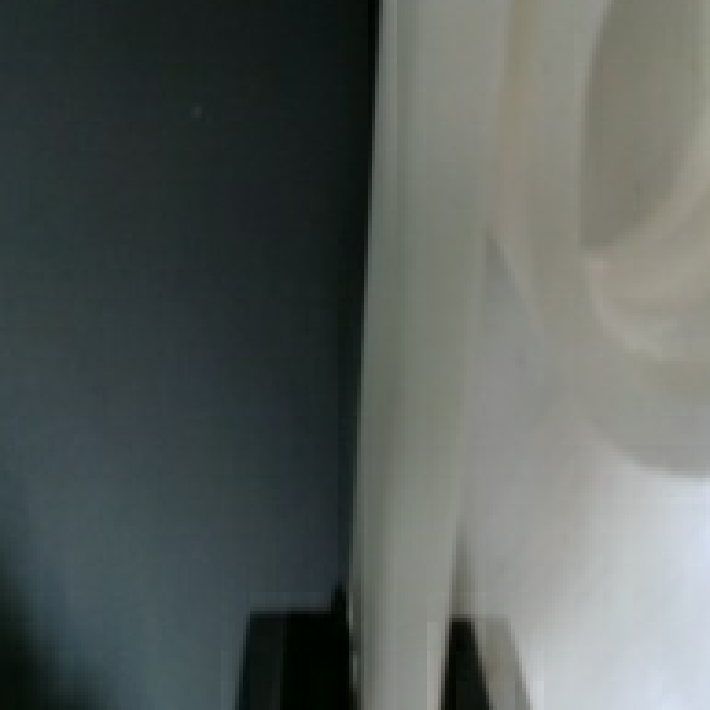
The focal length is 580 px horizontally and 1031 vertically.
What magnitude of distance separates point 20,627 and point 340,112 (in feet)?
0.29

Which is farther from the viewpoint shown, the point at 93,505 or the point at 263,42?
the point at 93,505

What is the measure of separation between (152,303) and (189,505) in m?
0.02

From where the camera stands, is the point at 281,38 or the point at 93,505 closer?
the point at 281,38

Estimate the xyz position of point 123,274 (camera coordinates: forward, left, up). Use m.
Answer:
(0.098, 0.039, 0.008)

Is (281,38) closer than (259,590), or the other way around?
(281,38)

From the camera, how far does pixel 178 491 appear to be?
10.7 centimetres

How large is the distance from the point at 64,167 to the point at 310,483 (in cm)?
5.1

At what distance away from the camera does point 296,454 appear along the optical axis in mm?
104

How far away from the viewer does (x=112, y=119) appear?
92 millimetres

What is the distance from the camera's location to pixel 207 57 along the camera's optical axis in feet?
0.29

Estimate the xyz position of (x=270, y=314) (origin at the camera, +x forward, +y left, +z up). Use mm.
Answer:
(98, 14, 4)

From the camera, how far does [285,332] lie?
0.10 metres

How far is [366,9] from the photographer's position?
0.284 ft

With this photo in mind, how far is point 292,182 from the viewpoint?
0.09m

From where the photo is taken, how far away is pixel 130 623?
0.375 ft

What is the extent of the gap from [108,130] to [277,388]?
36 millimetres

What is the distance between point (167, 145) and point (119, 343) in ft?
0.07

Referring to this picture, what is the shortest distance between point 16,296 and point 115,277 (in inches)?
0.72

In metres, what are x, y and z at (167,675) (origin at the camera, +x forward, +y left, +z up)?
(0.116, 0.038, -0.036)

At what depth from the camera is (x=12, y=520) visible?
0.11 m
